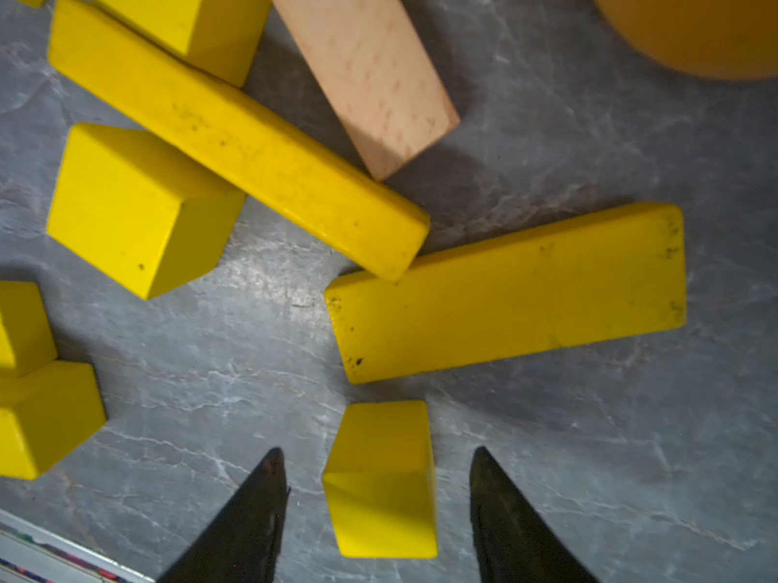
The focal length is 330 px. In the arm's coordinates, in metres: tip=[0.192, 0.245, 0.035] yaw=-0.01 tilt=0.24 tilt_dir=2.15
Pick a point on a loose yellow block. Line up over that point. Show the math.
Loose yellow block: at (380, 485)
Spot straight below the gripper: (375, 470)
Error right in the image ≈ 0.002 m
Error up in the image ≈ 0.000 m
Image right, in the arm's axes = (cos(yaw), sin(yaw)) = (cos(-0.01), sin(-0.01)) = (1.000, -0.010)
Image up, in the arm's axes = (-sin(yaw), cos(yaw)) = (0.010, 1.000)
Move = error right * image right + error up * image up = 0.002 * (1.000, -0.010) + 0.000 * (0.010, 1.000) = (0.002, 0.000) m
New position = tip + move = (0.192, 0.245) + (0.002, 0.000) = (0.194, 0.245) m
Distance to move = sqrt(0.002^2 + 0.000^2) = 0.002 m
Lined up already (within 0.02 m)? 0.002 < 0.02, so yes
